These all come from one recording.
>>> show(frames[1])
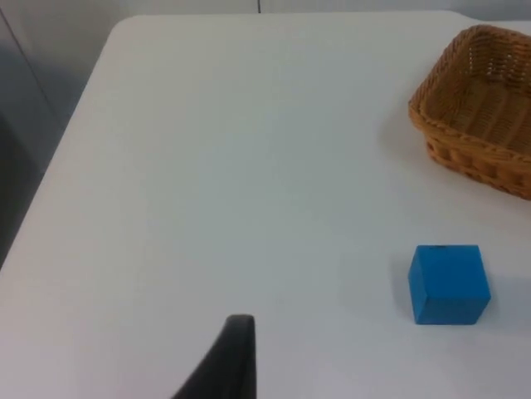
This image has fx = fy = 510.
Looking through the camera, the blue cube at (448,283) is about 403 millimeters away.
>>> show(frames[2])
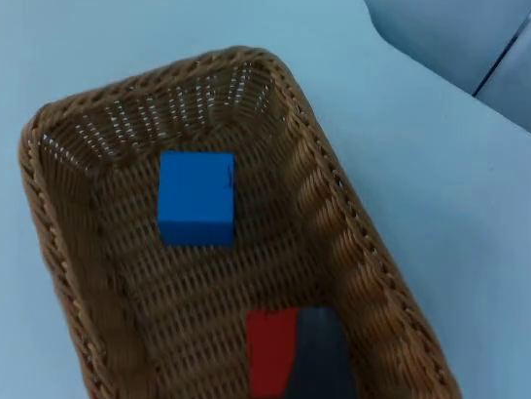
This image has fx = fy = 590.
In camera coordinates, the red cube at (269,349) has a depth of 349 millimeters.
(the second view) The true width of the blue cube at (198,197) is 50 millimeters.
